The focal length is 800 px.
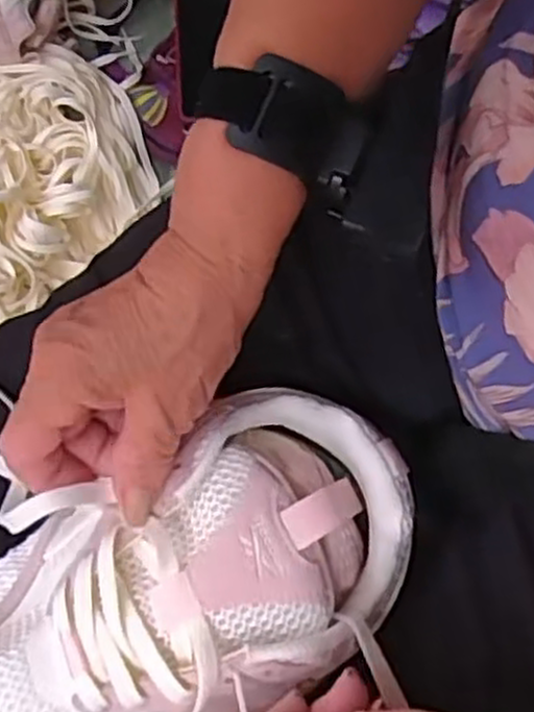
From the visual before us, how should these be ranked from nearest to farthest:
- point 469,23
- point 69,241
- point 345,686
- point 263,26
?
point 263,26
point 345,686
point 469,23
point 69,241

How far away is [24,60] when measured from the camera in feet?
2.412

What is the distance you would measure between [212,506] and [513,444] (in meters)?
0.127

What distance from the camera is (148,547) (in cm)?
32.2

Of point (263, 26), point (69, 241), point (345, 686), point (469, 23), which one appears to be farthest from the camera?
point (69, 241)

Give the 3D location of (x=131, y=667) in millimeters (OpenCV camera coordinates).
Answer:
(-50, 111, 315)

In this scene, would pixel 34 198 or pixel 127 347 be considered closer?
pixel 127 347

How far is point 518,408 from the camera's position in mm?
331

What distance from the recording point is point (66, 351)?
0.283m

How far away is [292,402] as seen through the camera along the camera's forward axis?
0.356 metres

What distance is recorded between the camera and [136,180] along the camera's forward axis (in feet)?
2.438

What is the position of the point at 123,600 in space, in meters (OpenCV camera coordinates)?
(-0.054, 0.090, 0.320)

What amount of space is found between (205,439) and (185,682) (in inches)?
3.33

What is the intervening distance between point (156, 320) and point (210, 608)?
10.9 cm

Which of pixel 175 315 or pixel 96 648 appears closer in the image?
pixel 175 315

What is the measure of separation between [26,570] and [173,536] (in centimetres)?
8.4

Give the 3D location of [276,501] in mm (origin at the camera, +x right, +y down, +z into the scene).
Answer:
(4, 54, 322)

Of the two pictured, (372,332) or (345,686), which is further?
(372,332)

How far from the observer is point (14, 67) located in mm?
740

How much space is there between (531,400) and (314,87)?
151 mm

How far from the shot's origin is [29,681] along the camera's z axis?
1.052 feet

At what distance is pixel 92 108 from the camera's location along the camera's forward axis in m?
0.719

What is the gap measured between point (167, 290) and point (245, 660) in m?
0.134
